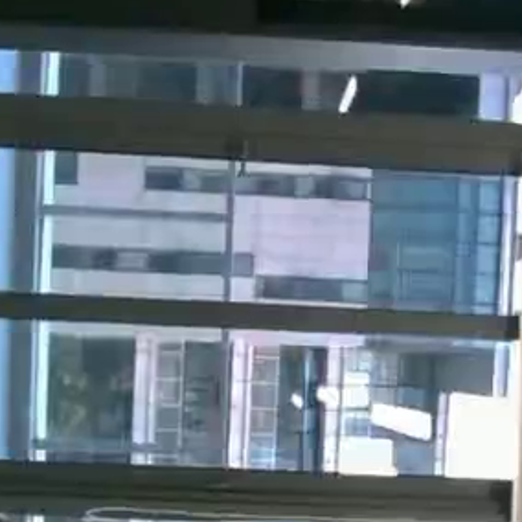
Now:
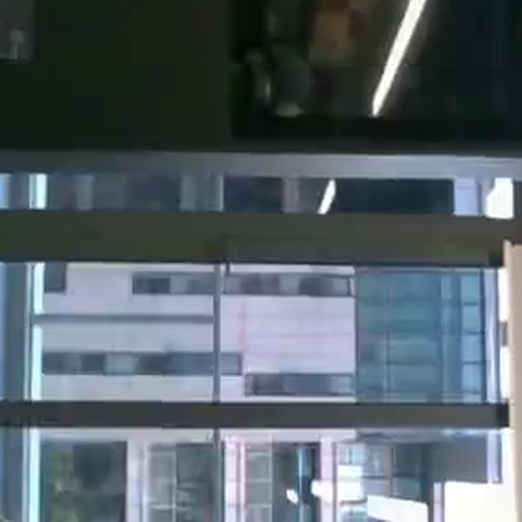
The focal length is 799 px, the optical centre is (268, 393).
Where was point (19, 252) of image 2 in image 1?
[30, 140]
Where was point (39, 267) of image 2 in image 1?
[50, 156]
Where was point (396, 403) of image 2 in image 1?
[406, 311]
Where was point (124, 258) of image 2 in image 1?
[136, 150]
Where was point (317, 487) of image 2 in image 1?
[322, 393]
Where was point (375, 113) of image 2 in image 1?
[404, 0]
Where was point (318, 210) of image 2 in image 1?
[338, 107]
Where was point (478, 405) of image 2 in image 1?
[489, 317]
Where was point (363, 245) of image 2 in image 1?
[382, 147]
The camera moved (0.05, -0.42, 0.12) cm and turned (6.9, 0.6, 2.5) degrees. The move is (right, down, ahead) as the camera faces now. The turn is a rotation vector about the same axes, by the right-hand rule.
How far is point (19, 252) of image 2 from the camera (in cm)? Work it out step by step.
In image 1: (30, 140)
Lens distortion: small
Without the rotation = (30, 140) rotated by (-6.9, -0.6, -2.5) degrees = (19, 252)
Shift in x = 19 − 19 = 0 px, too small to triangulate
Estimated depth ≈ 294.6 cm
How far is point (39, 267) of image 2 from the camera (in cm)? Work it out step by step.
In image 1: (50, 156)
Lens distortion: small
Without the rotation = (50, 156) rotated by (-6.9, -0.6, -2.5) degrees = (39, 267)
Shift in x = 39 − 39 = 0 px, too small to triangulate
Estimated depth ≈ 297.3 cm
